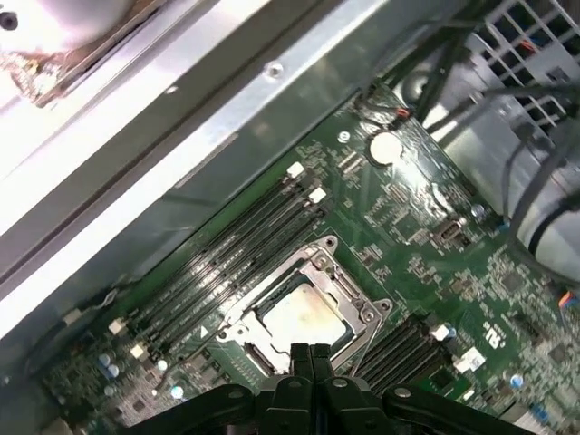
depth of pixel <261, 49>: 0.087 meters.
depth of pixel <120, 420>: 0.238 meters.
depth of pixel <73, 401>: 0.233 meters.
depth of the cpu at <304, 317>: 0.229 meters.
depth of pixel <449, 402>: 0.102 meters.
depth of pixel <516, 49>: 0.212 meters.
